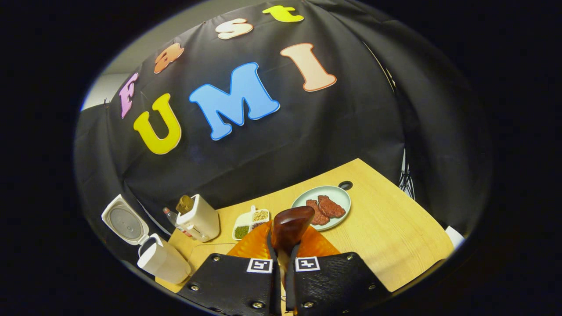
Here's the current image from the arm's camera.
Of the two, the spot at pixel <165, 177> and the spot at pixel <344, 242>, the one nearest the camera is the spot at pixel <344, 242>.
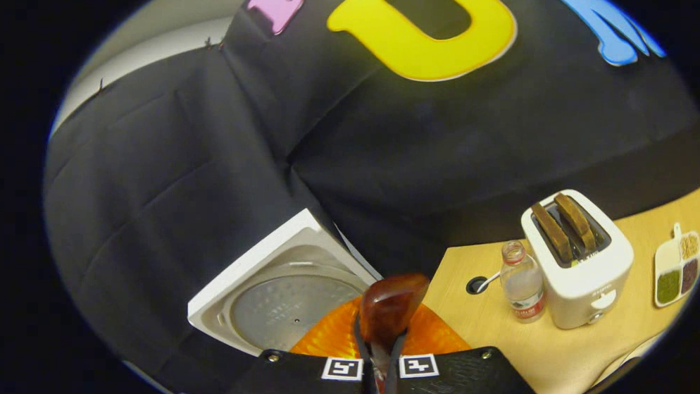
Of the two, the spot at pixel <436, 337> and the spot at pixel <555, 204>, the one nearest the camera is the spot at pixel <436, 337>.
